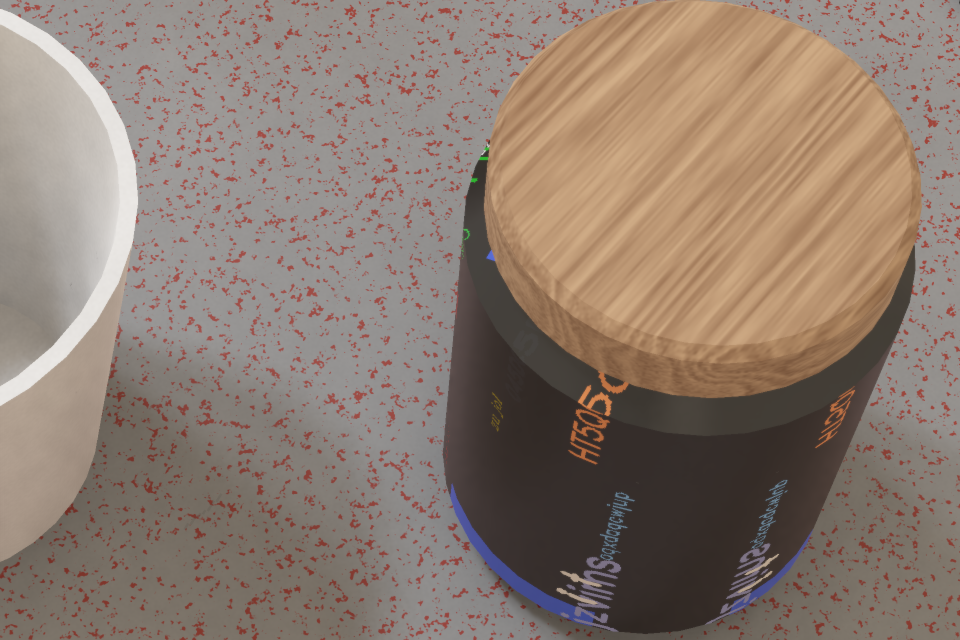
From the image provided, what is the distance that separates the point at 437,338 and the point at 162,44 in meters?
0.094

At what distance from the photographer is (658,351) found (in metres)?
0.344

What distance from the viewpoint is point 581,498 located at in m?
0.386

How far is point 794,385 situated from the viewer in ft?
1.179

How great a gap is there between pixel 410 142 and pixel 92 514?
0.353 ft

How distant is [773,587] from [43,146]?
6.36 inches

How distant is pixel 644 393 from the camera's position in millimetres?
357

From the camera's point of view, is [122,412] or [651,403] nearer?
[651,403]

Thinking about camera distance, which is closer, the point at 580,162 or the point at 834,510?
the point at 580,162

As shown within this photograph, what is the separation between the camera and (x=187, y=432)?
45.1 cm

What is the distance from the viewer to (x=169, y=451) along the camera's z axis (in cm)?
44.9

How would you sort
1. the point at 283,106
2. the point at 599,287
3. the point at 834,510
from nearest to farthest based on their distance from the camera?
the point at 599,287 < the point at 834,510 < the point at 283,106

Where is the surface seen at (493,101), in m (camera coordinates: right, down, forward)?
(0.003, -0.047, 0.495)

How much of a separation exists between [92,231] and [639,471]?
0.368 ft

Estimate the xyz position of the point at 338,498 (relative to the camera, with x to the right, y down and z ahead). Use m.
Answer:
(-0.028, 0.035, 0.446)

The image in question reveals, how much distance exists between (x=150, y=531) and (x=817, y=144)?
0.512 ft

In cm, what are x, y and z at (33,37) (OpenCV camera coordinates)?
(-7.8, -4.9, 39.7)

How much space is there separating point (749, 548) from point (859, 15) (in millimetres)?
158

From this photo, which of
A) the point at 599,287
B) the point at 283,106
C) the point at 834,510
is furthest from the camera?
the point at 283,106

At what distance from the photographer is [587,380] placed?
35.9cm

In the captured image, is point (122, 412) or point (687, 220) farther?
point (122, 412)

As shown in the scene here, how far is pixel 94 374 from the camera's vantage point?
0.394 m

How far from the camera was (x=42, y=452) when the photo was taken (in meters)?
0.396
